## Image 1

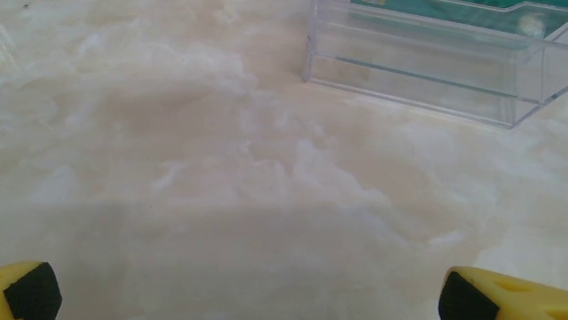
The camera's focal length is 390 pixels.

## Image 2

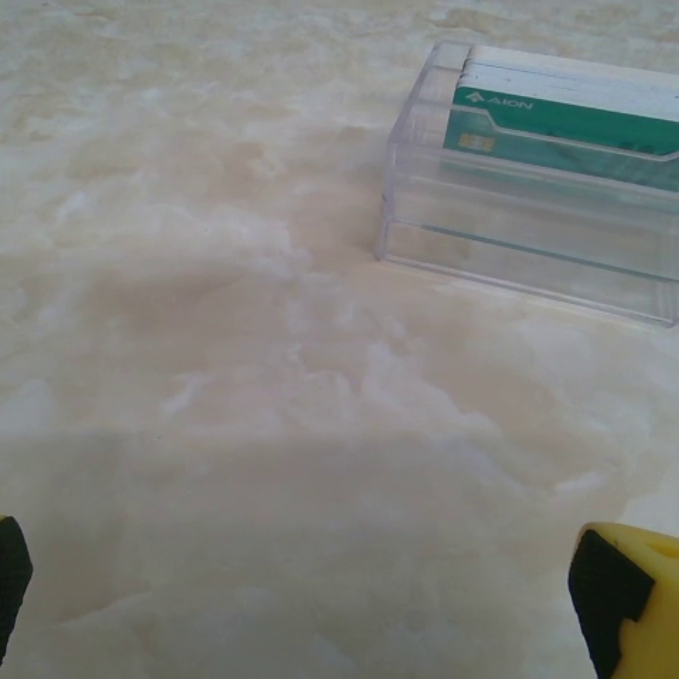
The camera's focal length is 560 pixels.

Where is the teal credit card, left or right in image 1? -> right
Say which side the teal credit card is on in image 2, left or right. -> right
